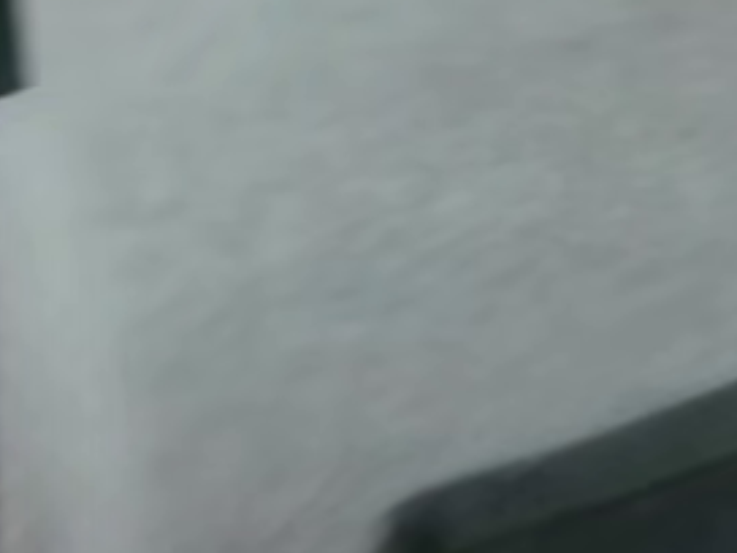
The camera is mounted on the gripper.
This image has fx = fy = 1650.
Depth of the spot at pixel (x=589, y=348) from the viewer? about 41.5 centimeters
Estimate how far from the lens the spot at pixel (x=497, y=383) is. about 41.9 centimeters
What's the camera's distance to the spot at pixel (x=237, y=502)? about 42.6 centimeters
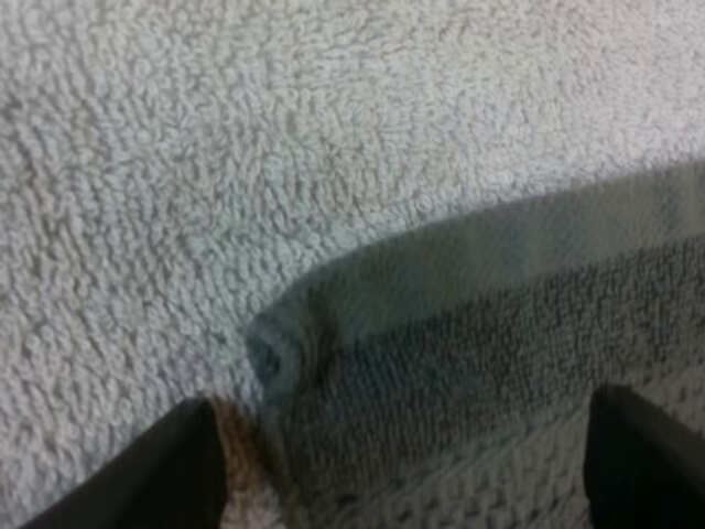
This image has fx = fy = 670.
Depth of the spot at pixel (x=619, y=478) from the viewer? about 8.9 centimeters
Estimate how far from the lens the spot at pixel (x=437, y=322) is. about 11.5 centimeters
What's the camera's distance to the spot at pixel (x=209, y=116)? about 11.1 centimeters
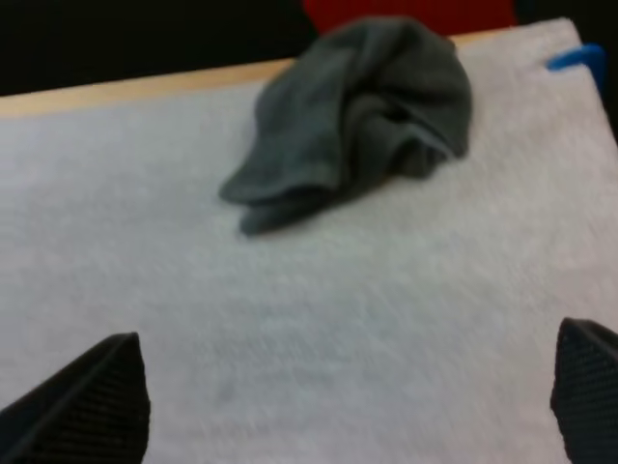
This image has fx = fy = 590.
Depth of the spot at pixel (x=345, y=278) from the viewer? about 47.7 centimeters
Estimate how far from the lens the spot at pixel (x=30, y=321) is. about 51.9 centimeters
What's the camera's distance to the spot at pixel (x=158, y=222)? about 56.3 centimeters
